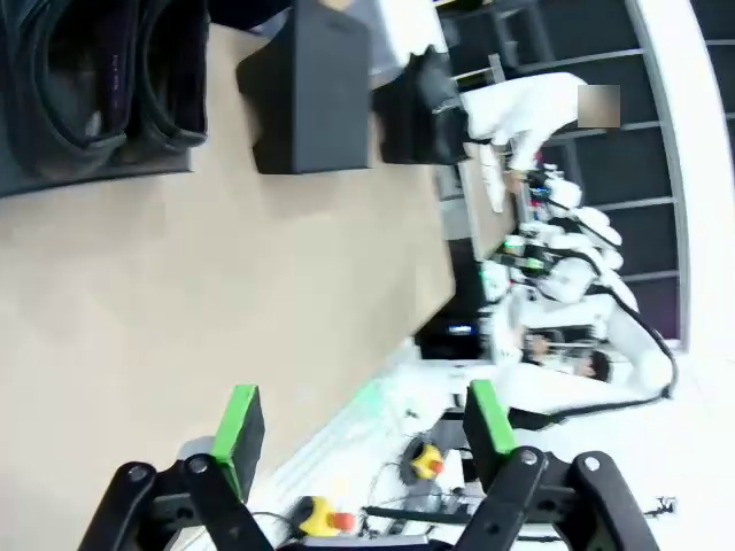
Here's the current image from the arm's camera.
Quick one: depth of pixel [156, 507]? Use a full sentence.
Answer: The estimated depth of pixel [156, 507] from the camera is 0.085m.
is pixel [441, 366] nearer to camera compared to pixel [381, 257]
Answer: Nope.
Depth-wise, pixel [655, 133] or pixel [366, 62]: which comes first? Use a full sentence.
Answer: Measured from the camera, the closer of pixel [655, 133] and pixel [366, 62] is pixel [366, 62].
